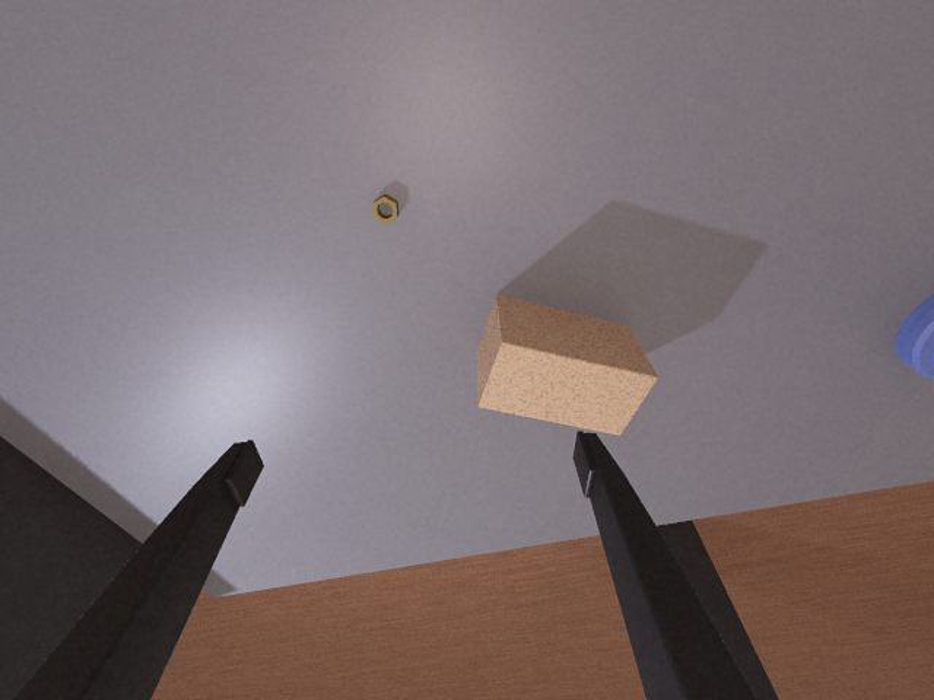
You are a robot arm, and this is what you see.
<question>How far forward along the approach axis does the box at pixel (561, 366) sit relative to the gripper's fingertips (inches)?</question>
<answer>5.1 inches</answer>
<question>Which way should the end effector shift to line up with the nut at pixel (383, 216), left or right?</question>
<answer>Left</answer>
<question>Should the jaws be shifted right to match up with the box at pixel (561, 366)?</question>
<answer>Yes</answer>
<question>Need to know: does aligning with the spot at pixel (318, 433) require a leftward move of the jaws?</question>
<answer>Yes</answer>
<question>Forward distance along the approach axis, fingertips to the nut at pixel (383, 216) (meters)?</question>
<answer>0.196 meters</answer>
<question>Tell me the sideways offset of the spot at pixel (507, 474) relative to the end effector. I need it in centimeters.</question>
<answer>6.2 centimeters to the right</answer>
